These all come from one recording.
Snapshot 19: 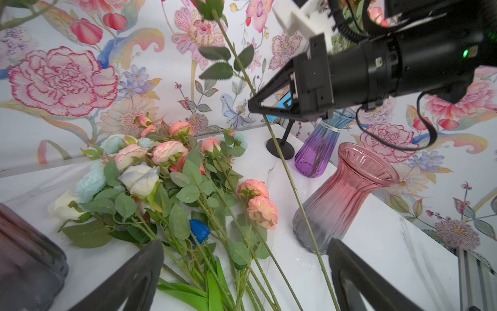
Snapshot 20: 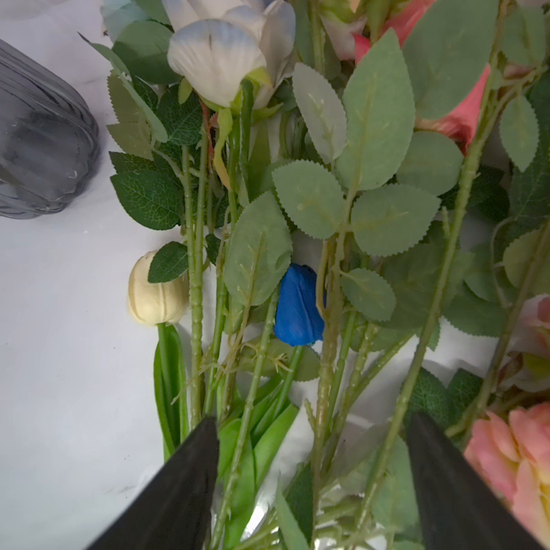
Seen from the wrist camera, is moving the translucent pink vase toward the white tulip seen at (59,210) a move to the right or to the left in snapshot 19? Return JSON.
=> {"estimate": "left"}
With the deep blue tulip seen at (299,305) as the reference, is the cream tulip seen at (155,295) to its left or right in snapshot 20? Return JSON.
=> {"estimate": "left"}
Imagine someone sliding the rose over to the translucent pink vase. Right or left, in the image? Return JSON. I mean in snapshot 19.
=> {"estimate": "right"}
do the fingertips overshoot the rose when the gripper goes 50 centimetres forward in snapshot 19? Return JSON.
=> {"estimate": true}
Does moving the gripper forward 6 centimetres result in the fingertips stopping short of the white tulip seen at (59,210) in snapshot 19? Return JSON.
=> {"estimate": true}
